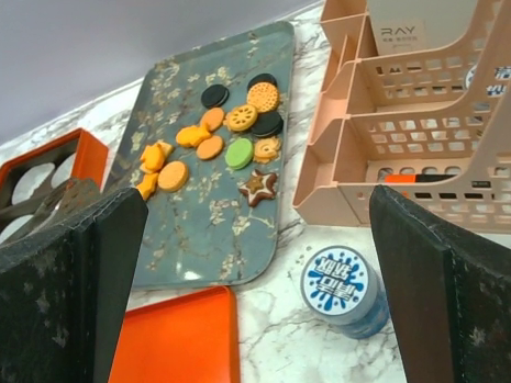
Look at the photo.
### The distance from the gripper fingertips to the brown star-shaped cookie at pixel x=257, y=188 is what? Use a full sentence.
Right now, the brown star-shaped cookie at pixel x=257, y=188 is 0.386 meters from the gripper tips.

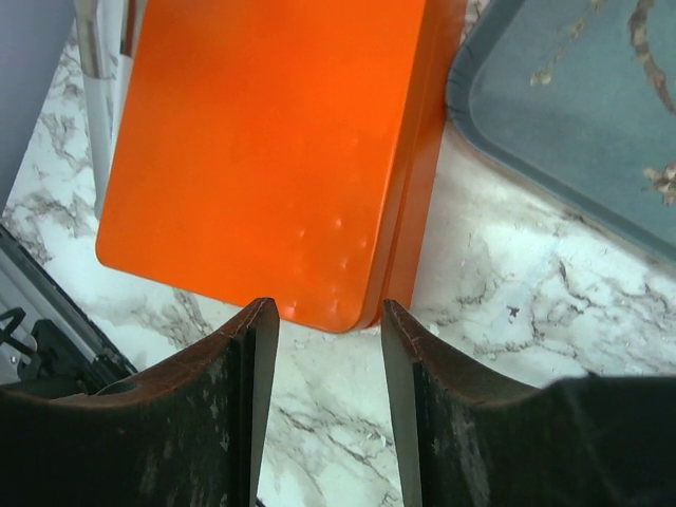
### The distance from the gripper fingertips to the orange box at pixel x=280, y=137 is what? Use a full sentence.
Right now, the orange box at pixel x=280, y=137 is 0.109 meters from the gripper tips.

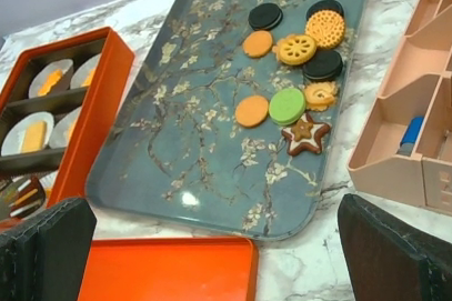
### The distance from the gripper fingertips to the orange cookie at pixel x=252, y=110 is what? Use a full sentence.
Right now, the orange cookie at pixel x=252, y=110 is 0.374 meters from the gripper tips.

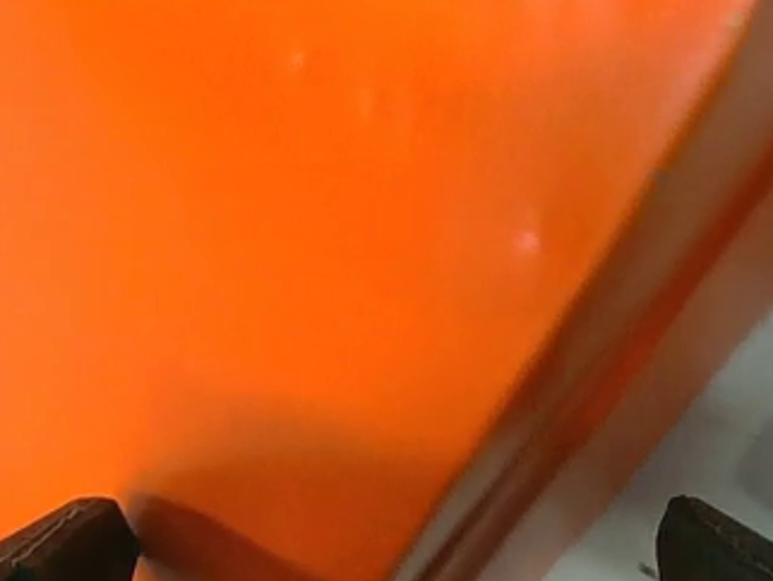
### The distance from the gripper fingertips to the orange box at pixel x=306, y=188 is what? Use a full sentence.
Right now, the orange box at pixel x=306, y=188 is 0.059 meters from the gripper tips.

